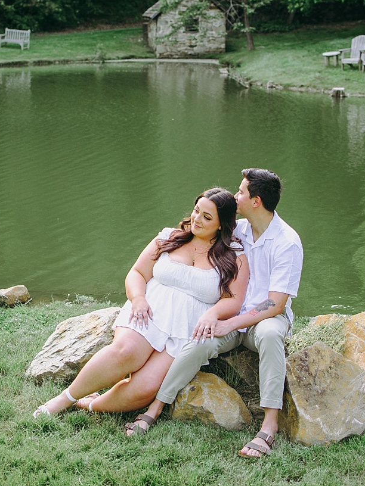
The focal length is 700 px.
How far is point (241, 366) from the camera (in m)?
4.738
